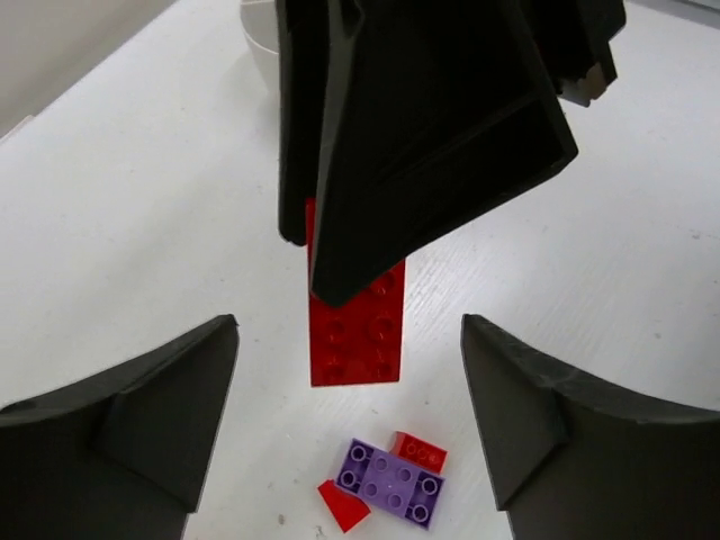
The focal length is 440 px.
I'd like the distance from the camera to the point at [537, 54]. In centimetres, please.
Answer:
That's 9.1 cm.
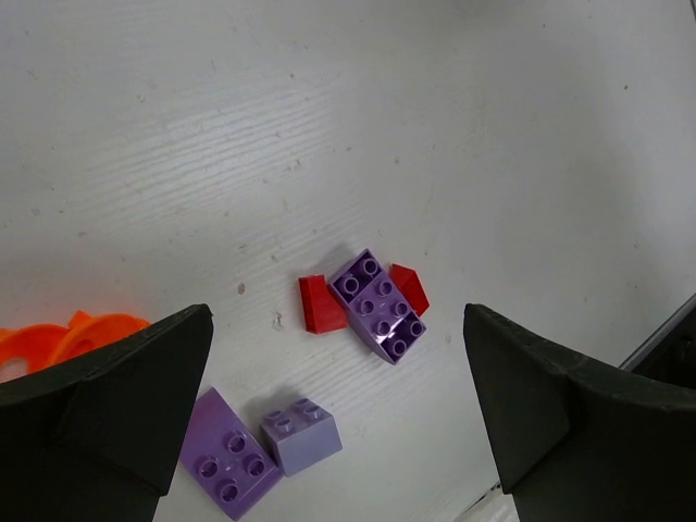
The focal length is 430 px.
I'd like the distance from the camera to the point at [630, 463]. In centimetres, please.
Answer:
That's 6.1 cm.
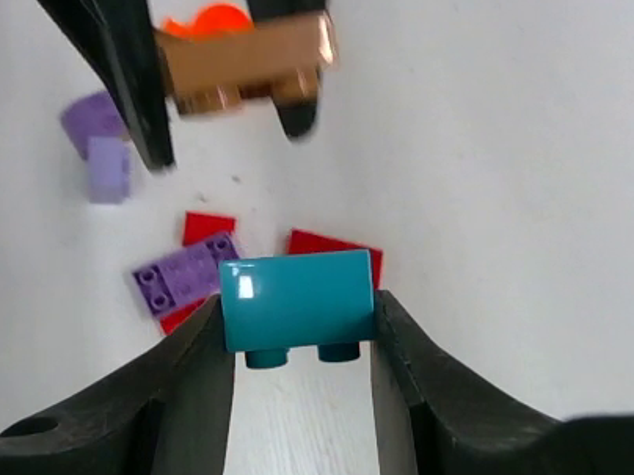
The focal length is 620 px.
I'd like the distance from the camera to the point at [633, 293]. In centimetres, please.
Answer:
That's 47.9 cm.
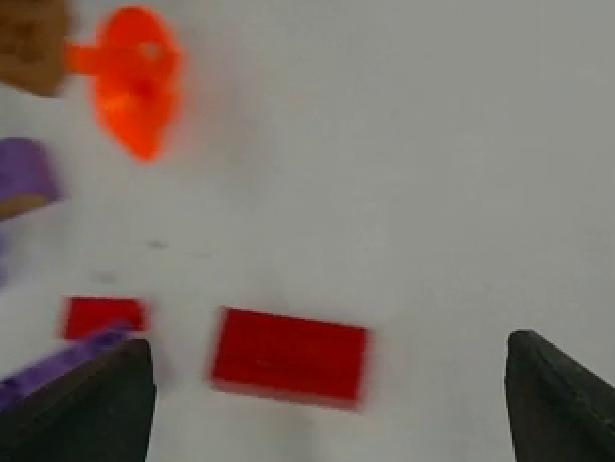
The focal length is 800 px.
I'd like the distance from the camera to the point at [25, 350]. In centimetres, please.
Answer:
That's 35.0 cm.
